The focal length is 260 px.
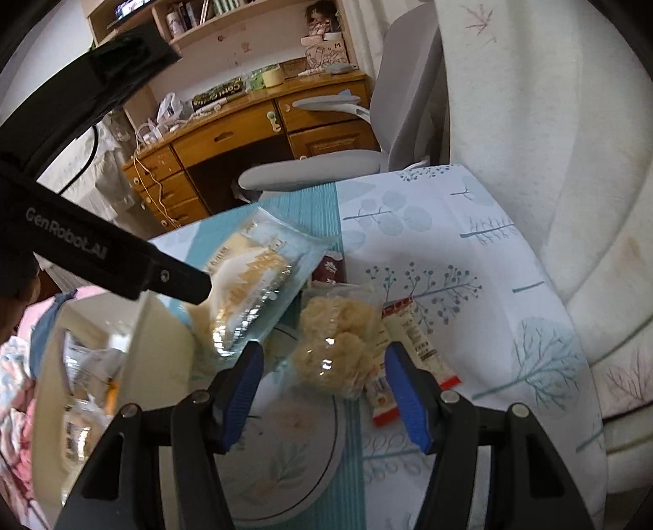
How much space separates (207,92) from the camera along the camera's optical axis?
1.066m

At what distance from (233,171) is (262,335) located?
1.485m

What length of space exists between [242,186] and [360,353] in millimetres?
349

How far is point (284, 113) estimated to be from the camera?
2.759 feet

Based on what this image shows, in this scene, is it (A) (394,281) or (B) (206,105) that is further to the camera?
(B) (206,105)

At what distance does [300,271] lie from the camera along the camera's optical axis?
0.212 meters

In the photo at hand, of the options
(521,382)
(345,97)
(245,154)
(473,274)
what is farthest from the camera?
(245,154)

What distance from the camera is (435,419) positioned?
0.066 metres

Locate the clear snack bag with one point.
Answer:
(336, 343)

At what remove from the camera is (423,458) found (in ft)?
0.444

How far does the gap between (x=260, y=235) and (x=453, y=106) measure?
337 mm

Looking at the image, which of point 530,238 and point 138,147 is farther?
point 138,147

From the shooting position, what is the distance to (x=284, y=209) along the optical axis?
356mm

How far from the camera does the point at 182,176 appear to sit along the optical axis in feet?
3.295

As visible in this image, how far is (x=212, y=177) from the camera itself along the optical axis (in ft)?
4.026

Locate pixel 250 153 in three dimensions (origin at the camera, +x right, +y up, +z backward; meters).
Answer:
(-0.477, 0.713, -1.474)

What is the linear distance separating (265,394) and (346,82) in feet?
3.160

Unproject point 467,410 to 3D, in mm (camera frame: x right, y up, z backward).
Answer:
(46, -46, -64)
